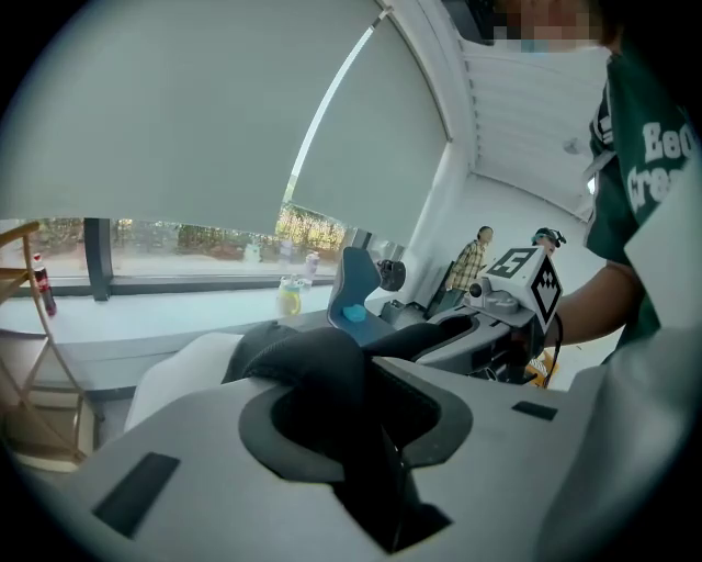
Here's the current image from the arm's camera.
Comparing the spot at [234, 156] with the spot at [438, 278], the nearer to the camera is the spot at [234, 156].
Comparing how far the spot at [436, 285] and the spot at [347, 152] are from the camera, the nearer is the spot at [347, 152].
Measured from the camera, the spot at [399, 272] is 2.2 metres away.
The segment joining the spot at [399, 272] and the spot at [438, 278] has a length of 1.7 metres.
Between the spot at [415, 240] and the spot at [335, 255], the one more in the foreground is the spot at [335, 255].
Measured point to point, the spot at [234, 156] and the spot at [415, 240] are 2.4 metres apart.
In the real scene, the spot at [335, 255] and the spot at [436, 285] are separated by 2.7 metres, point to point.
